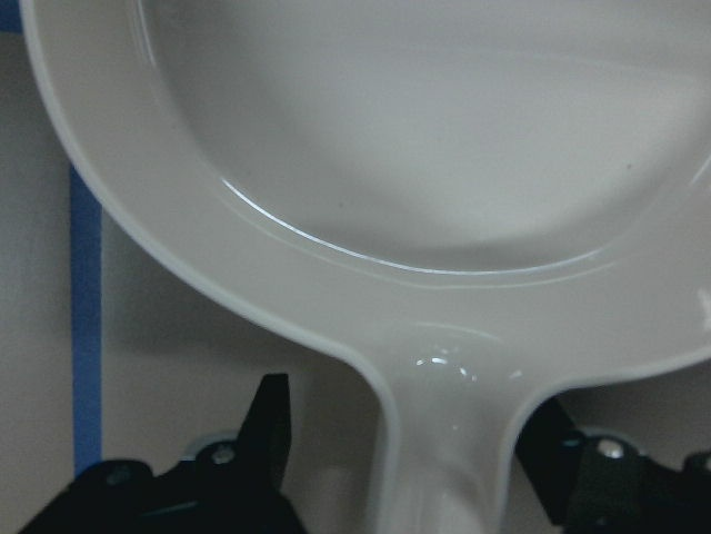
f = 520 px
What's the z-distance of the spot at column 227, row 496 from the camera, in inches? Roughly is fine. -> 4 in
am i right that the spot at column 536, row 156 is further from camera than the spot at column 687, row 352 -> yes
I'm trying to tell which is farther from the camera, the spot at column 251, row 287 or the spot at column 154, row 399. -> the spot at column 154, row 399
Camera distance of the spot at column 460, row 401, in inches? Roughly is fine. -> 5 in
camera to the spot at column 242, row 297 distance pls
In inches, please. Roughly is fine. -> 6 in
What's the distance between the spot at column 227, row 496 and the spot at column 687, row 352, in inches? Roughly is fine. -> 5 in
